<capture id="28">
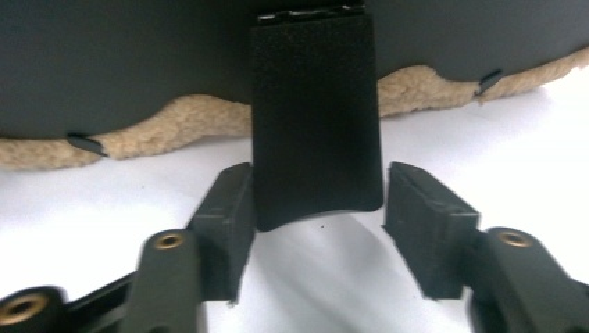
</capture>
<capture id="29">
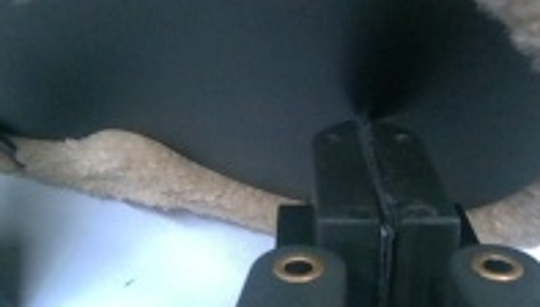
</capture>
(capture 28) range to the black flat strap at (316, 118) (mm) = 90
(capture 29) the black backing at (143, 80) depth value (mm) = 108
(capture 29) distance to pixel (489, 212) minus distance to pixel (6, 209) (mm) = -59
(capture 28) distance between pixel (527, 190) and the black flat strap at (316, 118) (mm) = 103
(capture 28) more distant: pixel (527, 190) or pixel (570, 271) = pixel (527, 190)
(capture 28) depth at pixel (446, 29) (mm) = 124
